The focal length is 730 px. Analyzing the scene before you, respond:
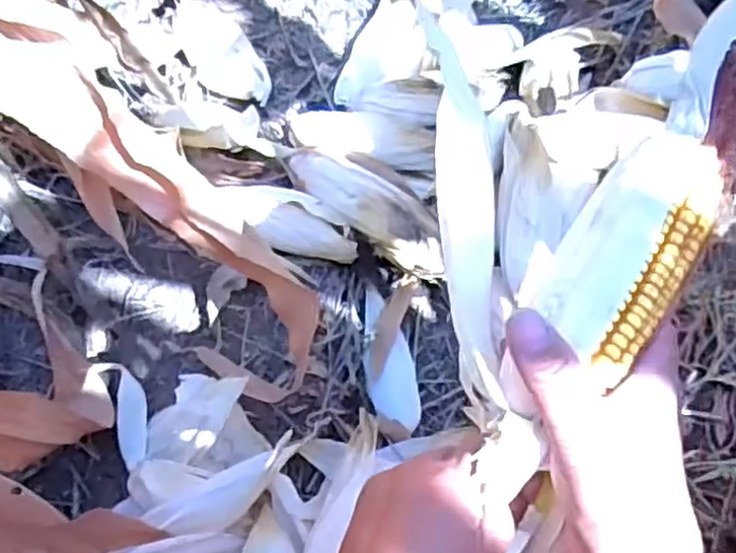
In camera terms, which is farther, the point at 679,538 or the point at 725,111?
the point at 725,111

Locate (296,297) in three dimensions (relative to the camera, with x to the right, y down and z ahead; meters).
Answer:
(-0.068, 0.023, 0.695)

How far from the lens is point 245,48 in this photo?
1.04 m

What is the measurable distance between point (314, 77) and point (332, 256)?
0.983 feet

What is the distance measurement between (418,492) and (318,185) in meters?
0.62

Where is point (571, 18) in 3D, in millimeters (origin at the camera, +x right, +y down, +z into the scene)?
(287, -357, 1072)

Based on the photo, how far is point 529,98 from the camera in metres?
0.92

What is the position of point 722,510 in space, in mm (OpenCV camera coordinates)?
(330, 220, 664)

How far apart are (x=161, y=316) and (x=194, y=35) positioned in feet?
1.37

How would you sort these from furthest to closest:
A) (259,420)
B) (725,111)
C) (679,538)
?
(259,420)
(725,111)
(679,538)

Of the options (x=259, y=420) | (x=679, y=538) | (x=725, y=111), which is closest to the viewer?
(x=679, y=538)

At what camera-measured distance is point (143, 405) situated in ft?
2.68

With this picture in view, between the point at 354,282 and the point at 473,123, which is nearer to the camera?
the point at 473,123

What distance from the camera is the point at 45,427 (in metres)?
0.70

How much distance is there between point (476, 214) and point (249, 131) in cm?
64.7

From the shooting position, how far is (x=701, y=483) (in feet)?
2.28

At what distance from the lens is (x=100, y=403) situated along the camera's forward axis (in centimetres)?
85.3

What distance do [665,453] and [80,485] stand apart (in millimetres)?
728

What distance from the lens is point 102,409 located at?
2.810 ft

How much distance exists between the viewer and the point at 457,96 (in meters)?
0.36

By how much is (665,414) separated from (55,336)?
0.69 meters

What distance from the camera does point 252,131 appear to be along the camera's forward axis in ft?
3.14

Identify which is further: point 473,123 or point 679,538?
point 473,123
